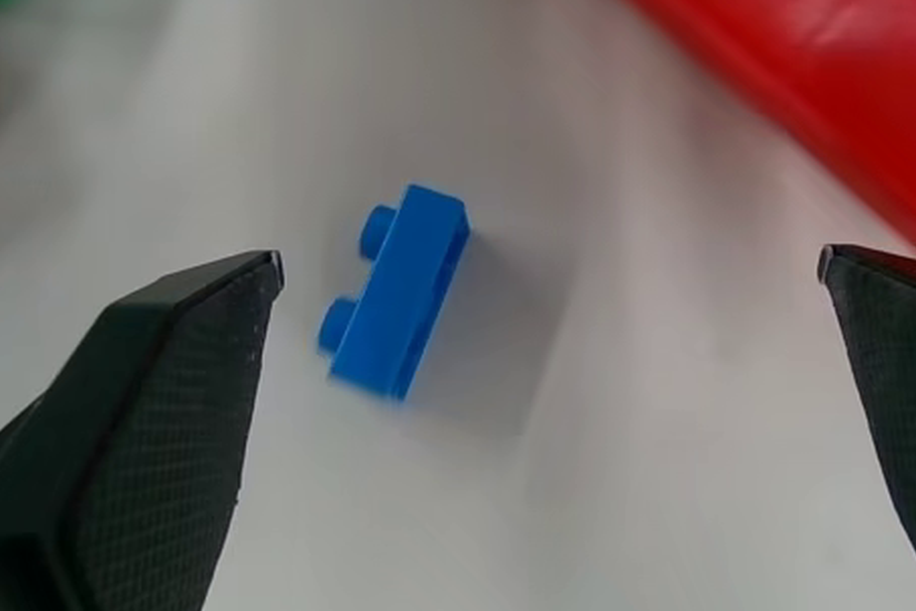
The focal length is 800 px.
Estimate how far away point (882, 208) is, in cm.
12.4
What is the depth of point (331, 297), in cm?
13.4
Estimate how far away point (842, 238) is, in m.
0.14
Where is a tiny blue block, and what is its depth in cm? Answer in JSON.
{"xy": [398, 289], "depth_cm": 12.5}
